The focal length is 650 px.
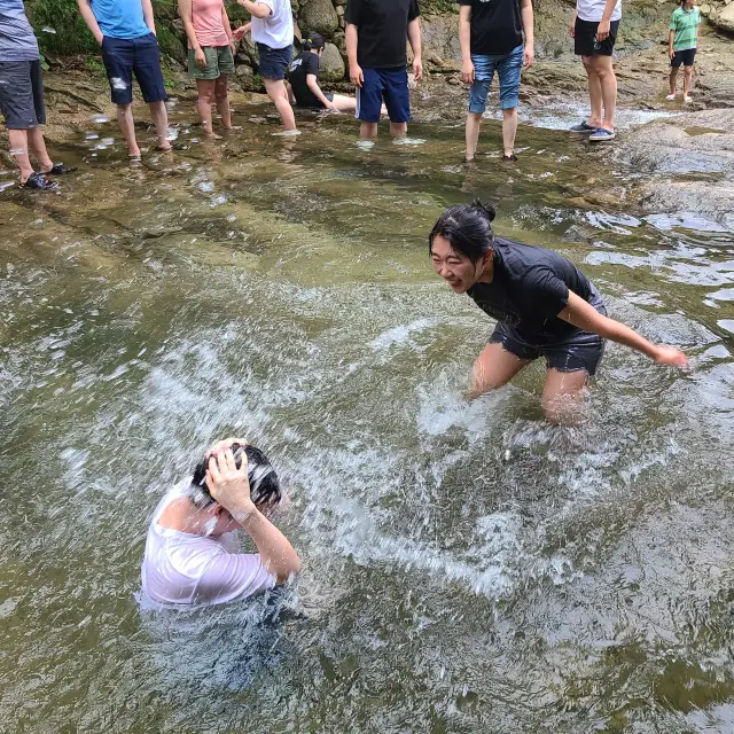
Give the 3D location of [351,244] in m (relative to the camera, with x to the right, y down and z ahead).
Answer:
(-0.13, -1.02, 5.46)

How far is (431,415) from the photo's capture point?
11.8ft

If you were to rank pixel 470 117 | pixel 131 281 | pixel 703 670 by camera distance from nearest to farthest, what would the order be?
pixel 703 670 → pixel 131 281 → pixel 470 117

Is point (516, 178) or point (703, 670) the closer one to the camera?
point (703, 670)

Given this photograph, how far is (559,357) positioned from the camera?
339 cm

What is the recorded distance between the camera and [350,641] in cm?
239

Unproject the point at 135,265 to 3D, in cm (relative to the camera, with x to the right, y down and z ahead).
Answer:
(-182, -80, 514)

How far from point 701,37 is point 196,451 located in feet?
49.0

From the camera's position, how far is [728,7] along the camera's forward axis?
45.1 feet

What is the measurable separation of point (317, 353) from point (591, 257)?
241 centimetres

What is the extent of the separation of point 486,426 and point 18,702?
2.39 metres

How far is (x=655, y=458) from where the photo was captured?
3150mm

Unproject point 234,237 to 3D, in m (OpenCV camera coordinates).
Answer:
(-1.14, -1.11, 5.61)

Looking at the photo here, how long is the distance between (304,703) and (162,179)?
607 cm

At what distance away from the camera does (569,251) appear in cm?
518

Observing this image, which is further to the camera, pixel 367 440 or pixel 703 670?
pixel 367 440

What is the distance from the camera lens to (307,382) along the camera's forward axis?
3840 millimetres

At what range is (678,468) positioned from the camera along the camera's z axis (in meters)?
3.07

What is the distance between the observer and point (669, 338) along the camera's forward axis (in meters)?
4.03

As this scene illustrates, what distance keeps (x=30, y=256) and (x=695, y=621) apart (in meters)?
5.11

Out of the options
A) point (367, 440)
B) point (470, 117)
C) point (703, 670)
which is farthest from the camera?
point (470, 117)

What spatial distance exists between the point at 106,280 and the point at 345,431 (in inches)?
100

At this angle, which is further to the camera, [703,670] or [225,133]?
[225,133]
